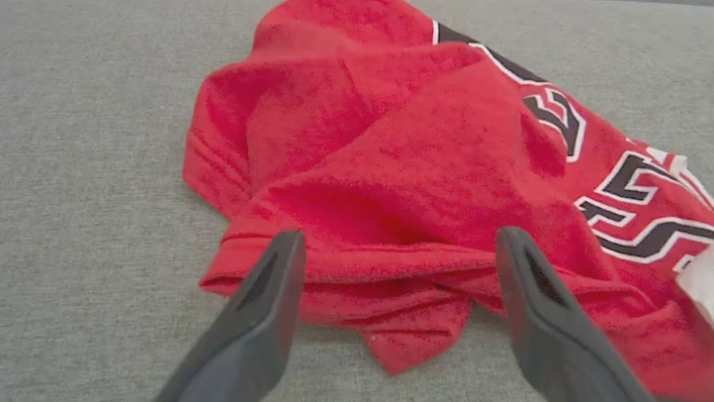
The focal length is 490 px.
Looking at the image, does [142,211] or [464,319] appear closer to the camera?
[464,319]

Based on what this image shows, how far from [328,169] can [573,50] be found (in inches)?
9.08

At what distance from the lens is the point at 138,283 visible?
172mm

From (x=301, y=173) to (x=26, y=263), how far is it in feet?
0.35

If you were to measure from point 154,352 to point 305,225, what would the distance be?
6.3cm

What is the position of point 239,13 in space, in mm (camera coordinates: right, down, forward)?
(-75, -122, 318)

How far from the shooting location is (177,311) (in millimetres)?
165

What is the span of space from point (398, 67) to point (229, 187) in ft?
0.26

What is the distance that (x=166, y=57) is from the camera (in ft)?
0.89

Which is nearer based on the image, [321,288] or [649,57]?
[321,288]

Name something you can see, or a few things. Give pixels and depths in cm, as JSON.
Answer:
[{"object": "garment", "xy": [385, 129], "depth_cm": 15.9}]

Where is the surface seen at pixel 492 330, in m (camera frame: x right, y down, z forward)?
(0.048, 0.045, 0.166)

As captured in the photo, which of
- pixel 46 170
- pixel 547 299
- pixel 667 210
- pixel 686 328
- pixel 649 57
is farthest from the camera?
pixel 649 57

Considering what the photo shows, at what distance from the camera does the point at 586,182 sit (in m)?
0.20

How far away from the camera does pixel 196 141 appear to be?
0.19m

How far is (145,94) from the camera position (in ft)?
0.80

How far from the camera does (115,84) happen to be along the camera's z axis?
0.25m

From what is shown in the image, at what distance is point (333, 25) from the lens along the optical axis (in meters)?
0.25
